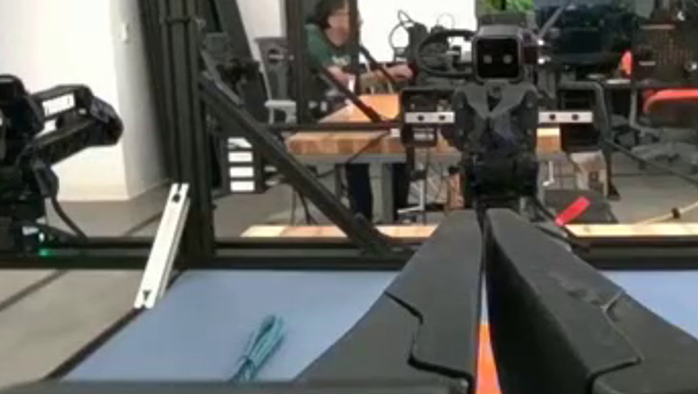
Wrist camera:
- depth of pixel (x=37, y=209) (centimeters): 86.0
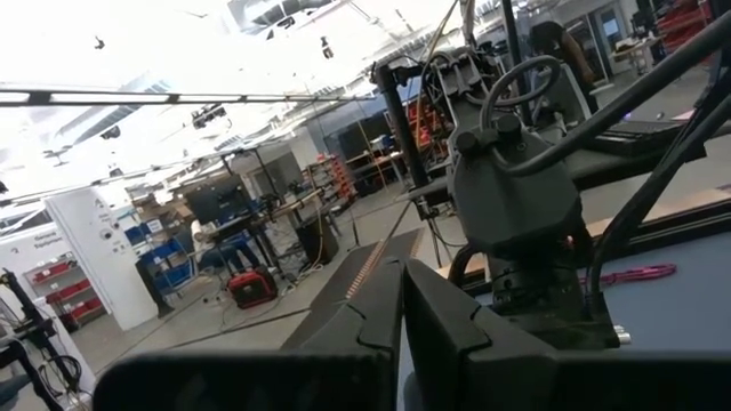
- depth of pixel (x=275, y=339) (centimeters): 284.0
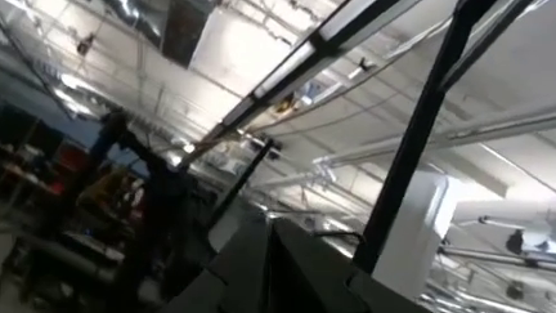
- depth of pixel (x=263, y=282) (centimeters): 7.0
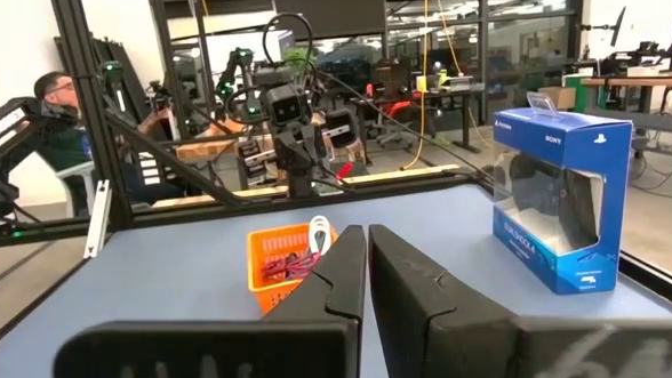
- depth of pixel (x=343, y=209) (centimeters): 71.0
